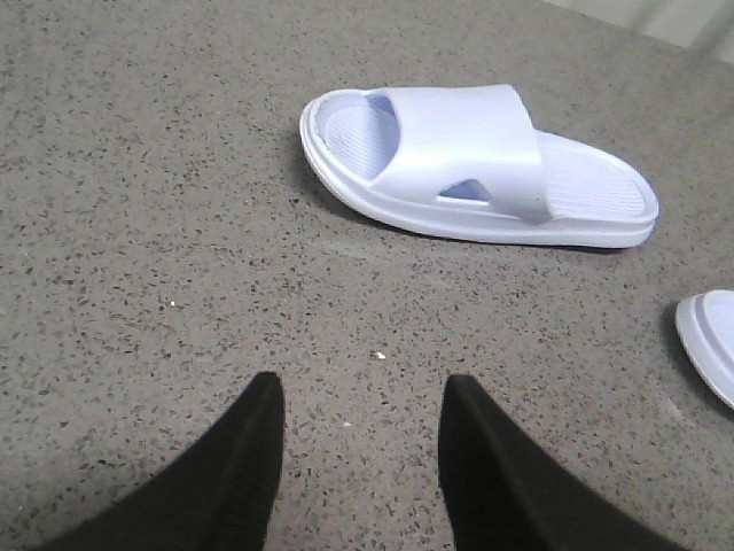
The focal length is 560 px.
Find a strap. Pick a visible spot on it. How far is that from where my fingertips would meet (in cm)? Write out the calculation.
Where the fingertips would meet: at (365, 413), depth ≈ 11.6 cm
Strap: at (462, 134), depth ≈ 30.0 cm
Ahead = object depth − fingertip depth = 30.0 − 11.6 = 18.4 cm
Right of the fingertips ≈ 5.1 cm
Down from the fingertips ≈ -9.5 cm
Distance = √(ahead² + right² + down²) = √(18.4² + 5.1² + (-9.5)²) = 21.3 cm
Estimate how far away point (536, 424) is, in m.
0.27
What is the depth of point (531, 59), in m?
0.50
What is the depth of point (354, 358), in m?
0.25
